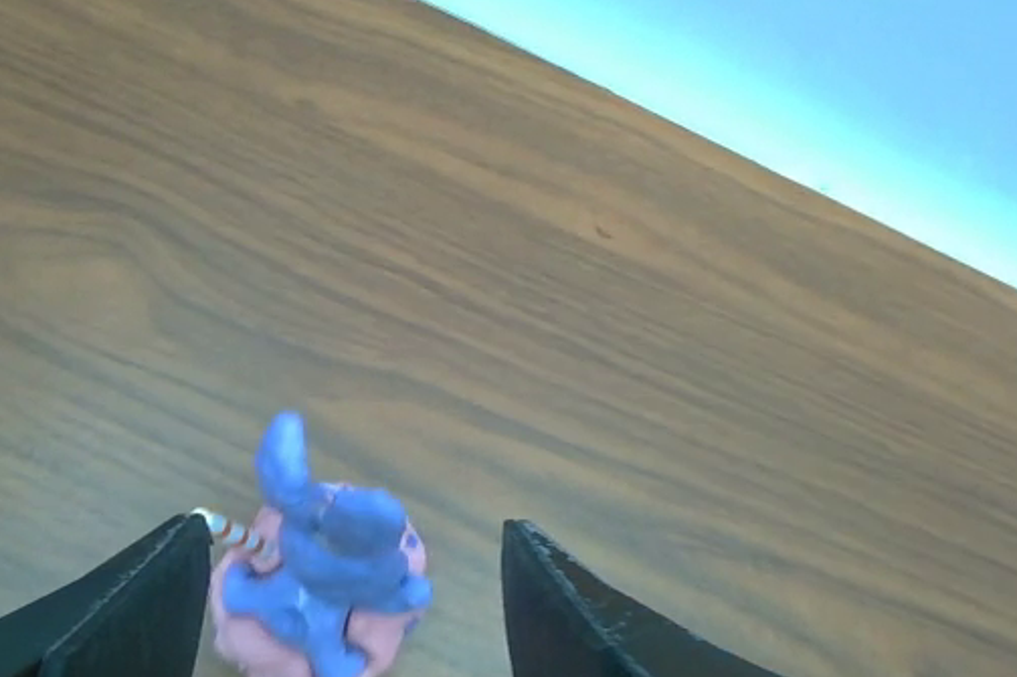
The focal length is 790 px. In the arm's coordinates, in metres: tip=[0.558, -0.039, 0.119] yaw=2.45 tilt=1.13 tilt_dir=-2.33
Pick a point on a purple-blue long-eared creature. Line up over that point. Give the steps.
Purple-blue long-eared creature: pixel (340, 534)
Going straight down, the gripper lands at: (343, 550)
Offset right in the picture ≈ 0.000 m
Offset up in the picture ≈ 0.004 m
Picture right, in the arm's axes = (cos(yaw), sin(yaw)) = (cos(2.45), sin(2.45)) = (-0.770, 0.638)
Picture up, in the arm's axes = (-sin(yaw), cos(yaw)) = (-0.638, -0.770)
Move = offset right × picture right + offset up × picture up = 0.000 × (-0.770, 0.638) + 0.004 × (-0.638, -0.770) = (-0.003, -0.003) m
New position = tip + move = (0.558, -0.039) + (-0.003, -0.003) = (0.555, -0.042) m
Length of the move = √((-0.003)² + (-0.003)²) = 0.004 m
Lined up before the move (within 0.02 m)? 0.004 < 0.02, so yes
